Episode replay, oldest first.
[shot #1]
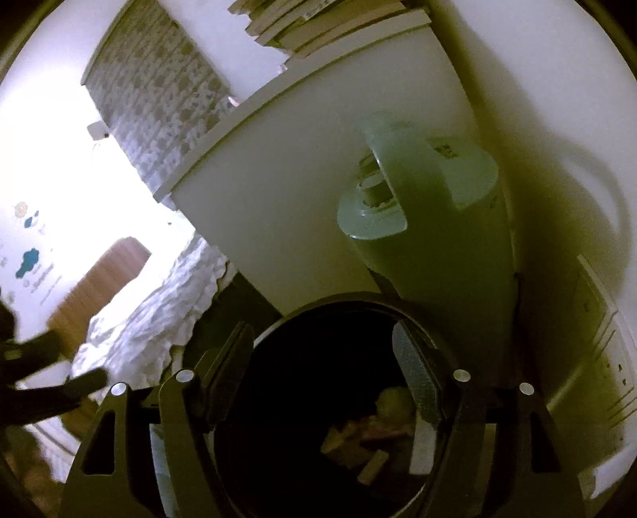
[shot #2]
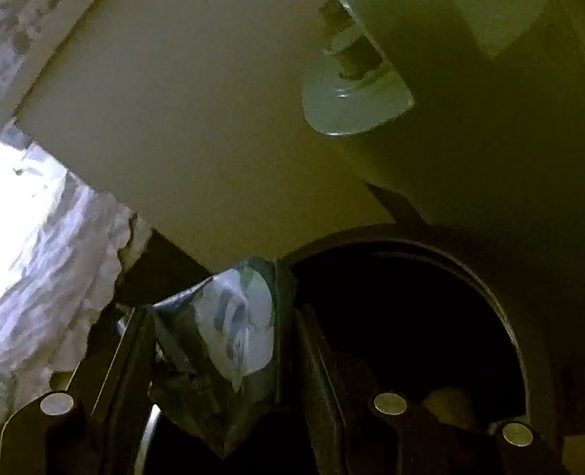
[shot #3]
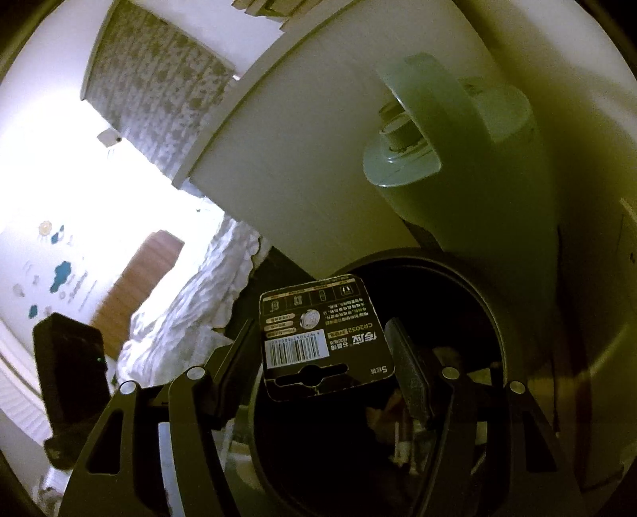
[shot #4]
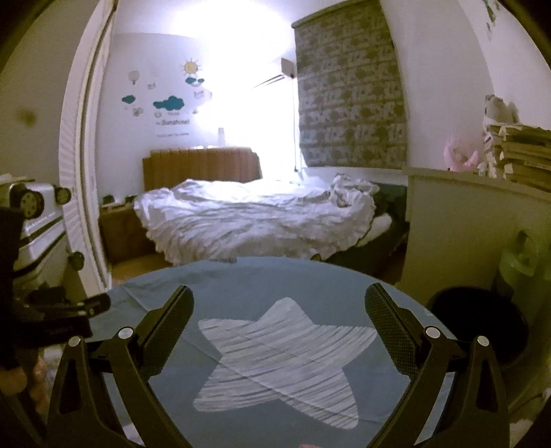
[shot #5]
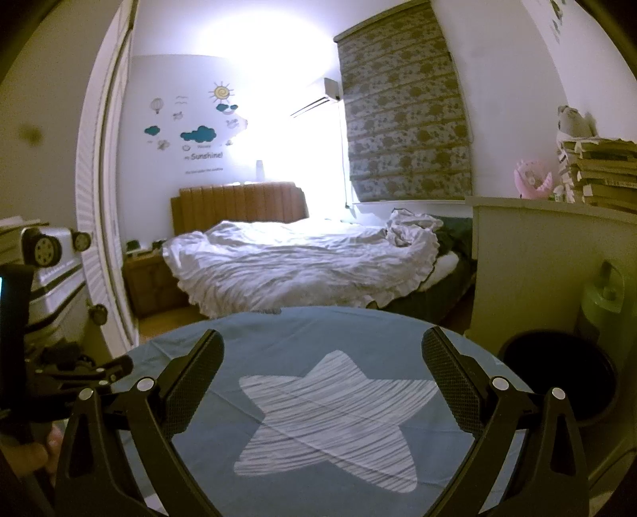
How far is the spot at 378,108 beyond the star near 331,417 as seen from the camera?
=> 169.5 cm.
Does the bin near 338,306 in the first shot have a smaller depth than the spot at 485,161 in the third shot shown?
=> No.
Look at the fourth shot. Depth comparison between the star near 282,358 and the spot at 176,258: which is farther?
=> The spot at 176,258.
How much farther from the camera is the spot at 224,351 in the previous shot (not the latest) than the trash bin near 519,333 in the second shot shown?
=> 4.9 cm.
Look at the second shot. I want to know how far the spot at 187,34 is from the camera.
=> 36.3 cm.
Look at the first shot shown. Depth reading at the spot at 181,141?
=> 148.6 cm.
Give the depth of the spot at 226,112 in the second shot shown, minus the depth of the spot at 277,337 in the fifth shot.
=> 5.8 cm.
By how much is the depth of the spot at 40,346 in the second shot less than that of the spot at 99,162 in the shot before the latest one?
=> 95.7 cm.
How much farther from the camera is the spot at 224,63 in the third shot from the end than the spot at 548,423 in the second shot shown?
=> 95.7 cm.
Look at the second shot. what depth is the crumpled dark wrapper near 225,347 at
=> 11.0 cm.
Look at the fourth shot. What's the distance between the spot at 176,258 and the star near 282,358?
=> 100.2 cm.
